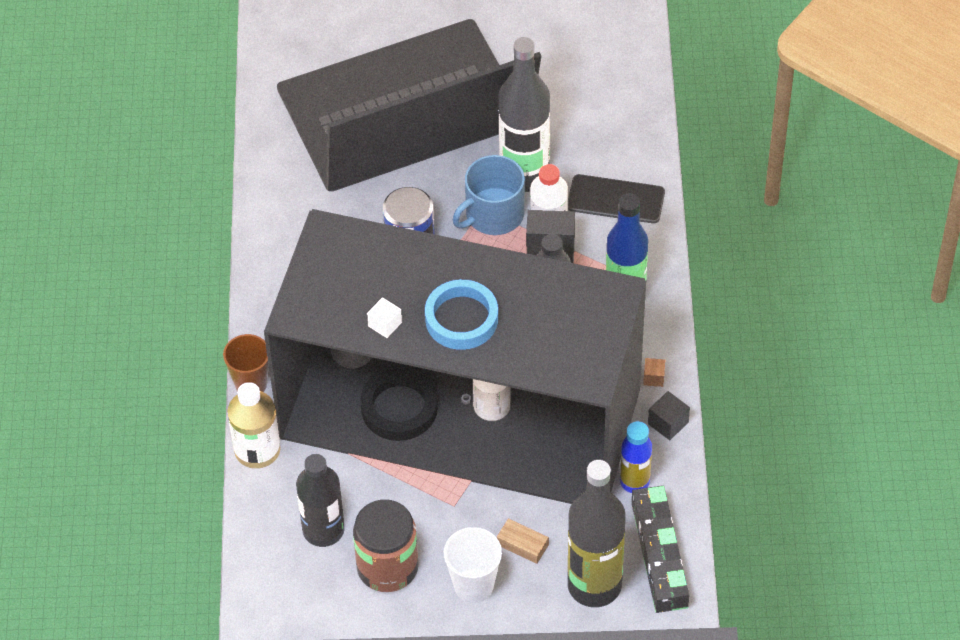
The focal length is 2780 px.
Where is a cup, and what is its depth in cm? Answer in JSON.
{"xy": [247, 360], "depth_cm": 404.2}
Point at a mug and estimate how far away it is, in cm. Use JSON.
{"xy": [493, 196], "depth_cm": 422.9}
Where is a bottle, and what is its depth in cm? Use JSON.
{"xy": [320, 502], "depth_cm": 379.5}
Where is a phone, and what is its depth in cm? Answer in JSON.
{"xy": [608, 193], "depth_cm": 422.7}
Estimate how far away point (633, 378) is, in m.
3.912
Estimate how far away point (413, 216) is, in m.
4.082
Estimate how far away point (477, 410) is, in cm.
399.9
